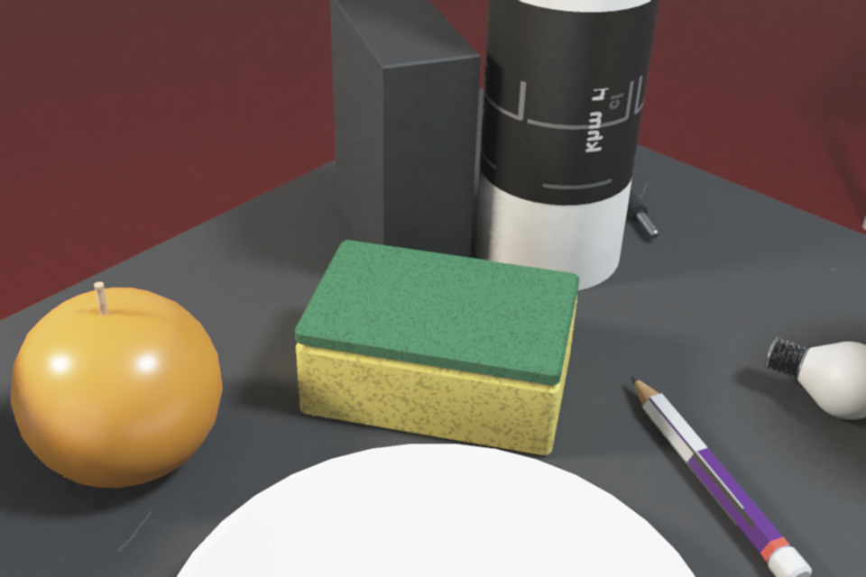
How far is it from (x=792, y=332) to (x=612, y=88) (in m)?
0.117

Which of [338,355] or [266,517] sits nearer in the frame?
[266,517]

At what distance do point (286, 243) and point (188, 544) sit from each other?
0.160m

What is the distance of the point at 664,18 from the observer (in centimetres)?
258.0

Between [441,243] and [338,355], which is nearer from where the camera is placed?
[338,355]

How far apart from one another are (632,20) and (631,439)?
0.141 m

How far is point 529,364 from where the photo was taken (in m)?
0.325

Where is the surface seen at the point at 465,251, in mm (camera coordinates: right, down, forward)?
(13, -15, 418)

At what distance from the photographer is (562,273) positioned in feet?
1.196

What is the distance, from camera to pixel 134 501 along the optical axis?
12.79 inches

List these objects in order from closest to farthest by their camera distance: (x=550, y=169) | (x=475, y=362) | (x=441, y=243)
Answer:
(x=475, y=362) → (x=550, y=169) → (x=441, y=243)

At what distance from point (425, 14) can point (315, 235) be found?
105mm

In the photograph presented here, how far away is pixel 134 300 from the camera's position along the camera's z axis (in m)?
0.315

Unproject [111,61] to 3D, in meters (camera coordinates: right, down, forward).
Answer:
(-0.697, -0.492, 2.302)

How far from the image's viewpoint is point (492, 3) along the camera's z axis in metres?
0.372

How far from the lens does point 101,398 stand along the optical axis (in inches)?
11.58

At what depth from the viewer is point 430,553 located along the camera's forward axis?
0.304 meters

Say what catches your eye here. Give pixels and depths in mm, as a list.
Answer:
- sponge (438, 345): 331 mm
- box (404, 124): 376 mm
